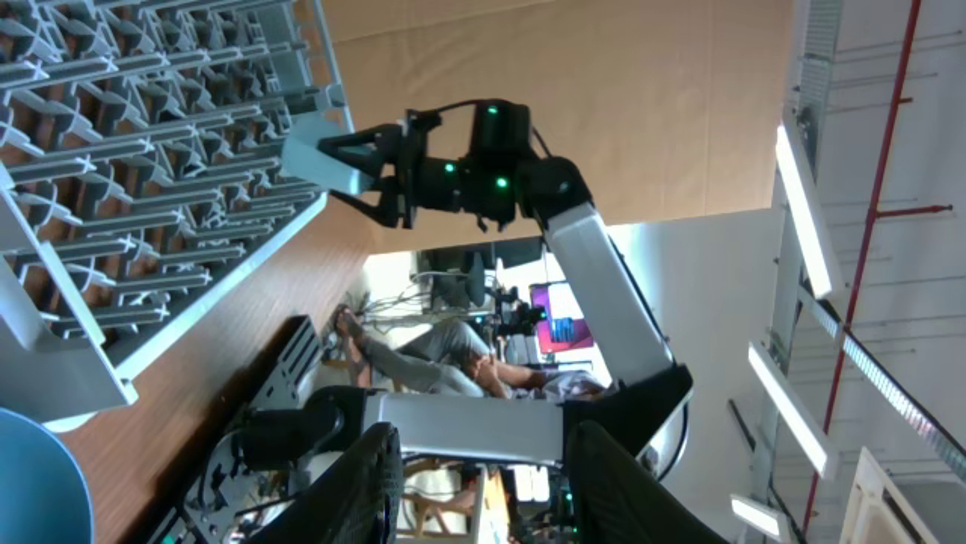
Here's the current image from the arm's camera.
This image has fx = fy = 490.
In my own camera frame, to point at the blue cup I have to go down.
Taken left-right from the claw, the blue cup is located 279 mm left.
The remaining forward travel before the fingers are even with the blue cup is 142 mm.
